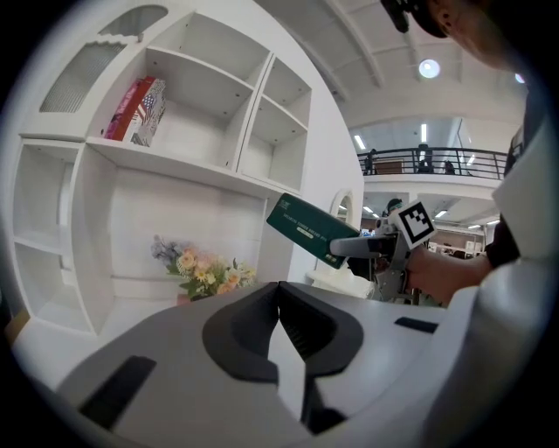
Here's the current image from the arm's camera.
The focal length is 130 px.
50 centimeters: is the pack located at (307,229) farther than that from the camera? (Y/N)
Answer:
N
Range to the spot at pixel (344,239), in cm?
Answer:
18.3 centimeters
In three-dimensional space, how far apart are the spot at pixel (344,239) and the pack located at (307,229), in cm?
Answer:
6.5 centimeters
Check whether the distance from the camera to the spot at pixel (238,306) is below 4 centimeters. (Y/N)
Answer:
N
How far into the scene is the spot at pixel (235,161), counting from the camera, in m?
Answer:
0.349 meters
